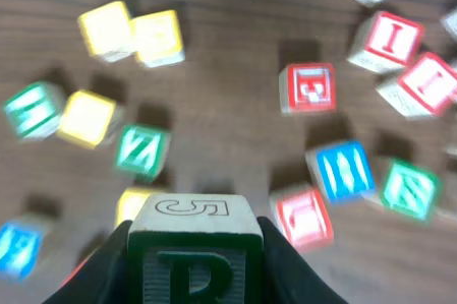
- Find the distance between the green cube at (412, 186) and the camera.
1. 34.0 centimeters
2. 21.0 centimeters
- 2
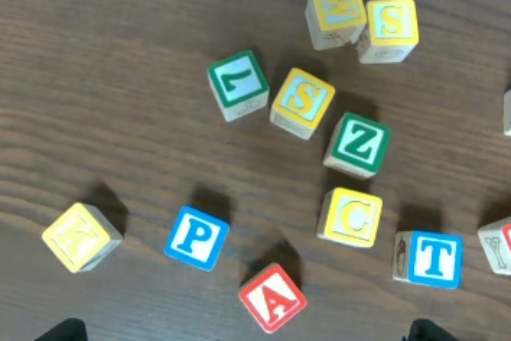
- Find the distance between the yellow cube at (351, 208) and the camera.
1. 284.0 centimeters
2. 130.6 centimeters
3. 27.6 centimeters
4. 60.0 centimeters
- 3
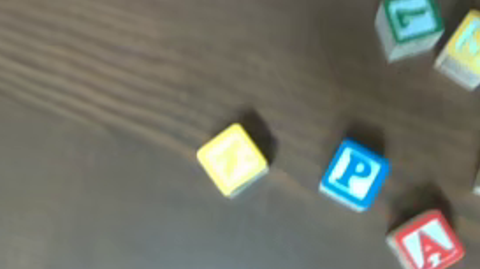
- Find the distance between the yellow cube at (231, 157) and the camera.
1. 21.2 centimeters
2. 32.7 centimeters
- 2
